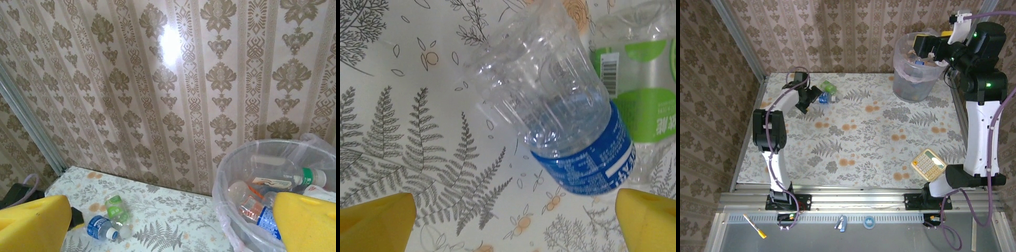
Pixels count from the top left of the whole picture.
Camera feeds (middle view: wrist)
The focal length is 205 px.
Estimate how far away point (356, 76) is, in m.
0.112
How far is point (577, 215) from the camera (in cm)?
21.6
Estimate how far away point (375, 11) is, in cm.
10.9
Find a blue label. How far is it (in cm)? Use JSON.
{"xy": [585, 164], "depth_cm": 11.7}
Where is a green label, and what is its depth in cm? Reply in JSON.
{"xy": [647, 94], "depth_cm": 14.1}
